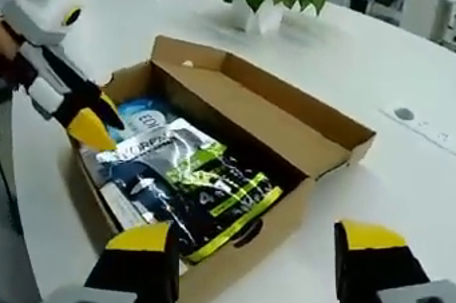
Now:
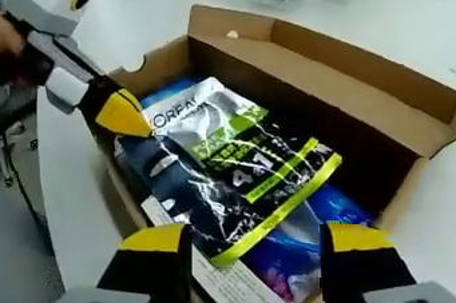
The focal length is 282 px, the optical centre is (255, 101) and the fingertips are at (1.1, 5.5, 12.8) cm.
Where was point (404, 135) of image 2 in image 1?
[301, 161]
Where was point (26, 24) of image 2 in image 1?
[21, 37]
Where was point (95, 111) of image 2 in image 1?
[67, 121]
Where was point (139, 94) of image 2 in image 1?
[105, 106]
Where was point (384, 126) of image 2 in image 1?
[287, 152]
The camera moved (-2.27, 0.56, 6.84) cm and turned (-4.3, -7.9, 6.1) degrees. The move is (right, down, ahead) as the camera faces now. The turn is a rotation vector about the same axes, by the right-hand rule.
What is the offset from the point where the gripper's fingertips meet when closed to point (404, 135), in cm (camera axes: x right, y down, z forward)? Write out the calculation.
In image 1: (301, 161)
Lens distortion: too large to triangulate
Estimated depth ≈ 18.0 cm
Right of the camera ≈ 10.6 cm
Down from the camera ≈ 2.4 cm
From the fingertips = (right, down, depth) - fingertips = (10.6, 2.4, 18.0) - (1.1, 5.5, 12.8) = (9.5, -3.1, 5.2) cm
Would the fingertips close on that exact spot? no
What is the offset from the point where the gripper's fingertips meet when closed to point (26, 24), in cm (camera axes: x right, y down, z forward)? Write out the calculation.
In image 1: (21, 37)
Lens distortion: too large to triangulate
Estimated depth ≈ 16.6 cm
Right of the camera ≈ -18.7 cm
Down from the camera ≈ -6.3 cm
From the fingertips = (right, down, depth) - fingertips = (-18.7, -6.3, 16.6) - (1.1, 5.5, 12.8) = (-19.8, -11.8, 3.8) cm
Would the fingertips close on that exact spot? no
